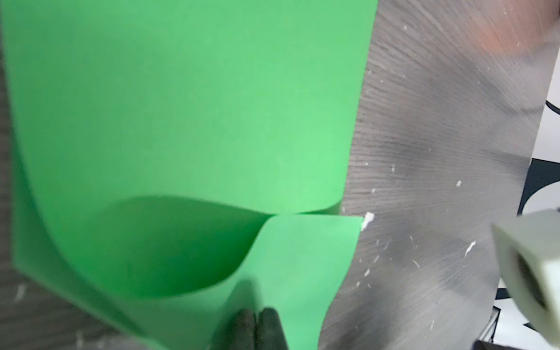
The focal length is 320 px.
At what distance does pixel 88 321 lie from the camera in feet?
0.208

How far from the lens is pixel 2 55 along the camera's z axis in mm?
42

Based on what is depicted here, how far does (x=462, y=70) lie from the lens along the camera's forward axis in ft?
0.641

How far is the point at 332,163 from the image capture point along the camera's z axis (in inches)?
4.45

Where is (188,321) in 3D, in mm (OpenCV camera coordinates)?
(-23, 34, 80)

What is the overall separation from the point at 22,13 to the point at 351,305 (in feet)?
0.514

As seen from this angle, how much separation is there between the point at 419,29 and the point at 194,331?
0.141m

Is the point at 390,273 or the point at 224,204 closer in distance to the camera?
the point at 224,204

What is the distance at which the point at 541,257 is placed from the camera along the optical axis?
101 millimetres

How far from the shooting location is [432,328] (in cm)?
28.9

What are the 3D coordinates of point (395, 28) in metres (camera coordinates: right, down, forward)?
(0.045, -0.054, 0.125)

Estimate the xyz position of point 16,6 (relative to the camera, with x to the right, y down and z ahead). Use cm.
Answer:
(-3.9, -2.3, 4.1)

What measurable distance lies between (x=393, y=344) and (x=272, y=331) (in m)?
0.165

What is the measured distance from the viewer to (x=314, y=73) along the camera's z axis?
92mm

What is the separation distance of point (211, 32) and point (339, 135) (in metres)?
0.061

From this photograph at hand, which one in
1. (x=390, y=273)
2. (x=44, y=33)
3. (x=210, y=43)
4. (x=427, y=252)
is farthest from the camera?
(x=427, y=252)

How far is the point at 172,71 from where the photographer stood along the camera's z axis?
6.0cm

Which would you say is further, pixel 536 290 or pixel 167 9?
pixel 536 290

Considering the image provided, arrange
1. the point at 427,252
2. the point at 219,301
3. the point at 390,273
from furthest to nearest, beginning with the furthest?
the point at 427,252 → the point at 390,273 → the point at 219,301

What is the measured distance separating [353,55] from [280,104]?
0.038 meters

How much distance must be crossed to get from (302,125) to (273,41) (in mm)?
26

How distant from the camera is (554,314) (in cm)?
10.2

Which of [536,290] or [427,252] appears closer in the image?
[536,290]
